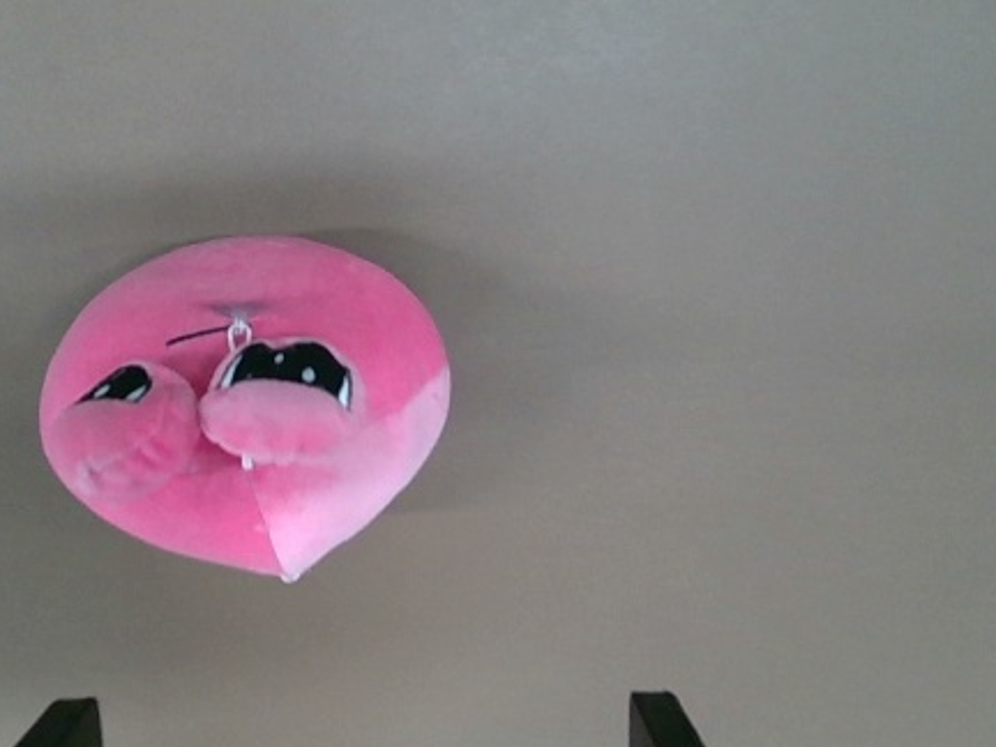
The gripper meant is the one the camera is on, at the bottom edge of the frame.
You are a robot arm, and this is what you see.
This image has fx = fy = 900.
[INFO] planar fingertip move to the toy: left: 5 cm, up: 4 cm
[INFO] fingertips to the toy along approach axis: 15 cm
